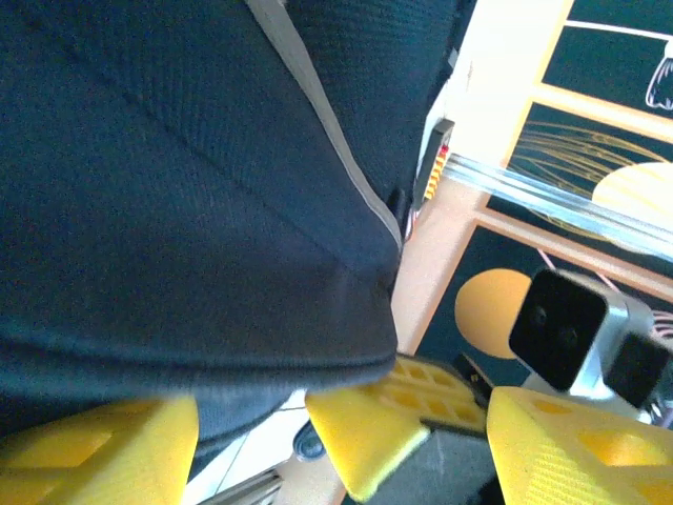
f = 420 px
Q: Can you tell how far the spot at (443,202) is from the camera? Use a full sentence.
A: The photo places the spot at (443,202) at a depth of 899 millimeters.
Q: At what distance from the camera does the spot at (242,477) appear? Use a full sentence.
A: The camera depth at the spot at (242,477) is 519 millimeters.
Q: Let me check the distance from the spot at (443,202) to the spot at (178,248). Reply in plain English.
A: Straight-line distance, the spot at (443,202) to the spot at (178,248): 872 millimeters.
Q: How far are the spot at (440,472) and the spot at (631,74) from each other? Use a full sentence.
A: Measured in 3D, the distance from the spot at (440,472) to the spot at (631,74) is 632 millimeters.
Q: does the spot at (368,481) exceed 90 millimeters in distance from the camera
Reply YES or NO.
A: YES
